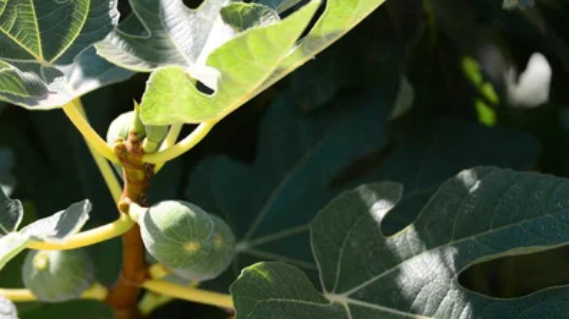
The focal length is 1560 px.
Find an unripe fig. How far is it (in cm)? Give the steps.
Position in the image: (176, 233)
Endpoints: (139, 214), (211, 250)
Apparent span = √((211 - 139)² + (250 - 214)²) = 80 px
True span ≈ 3.5 cm
Distance from the camera = focal length · true span / apparent span = 1560 · 3.5 / 80 = 68.2 cm
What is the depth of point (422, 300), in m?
0.74
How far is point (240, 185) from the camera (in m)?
0.93
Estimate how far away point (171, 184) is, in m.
0.96
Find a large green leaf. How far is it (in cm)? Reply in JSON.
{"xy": [431, 295], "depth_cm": 74.2}
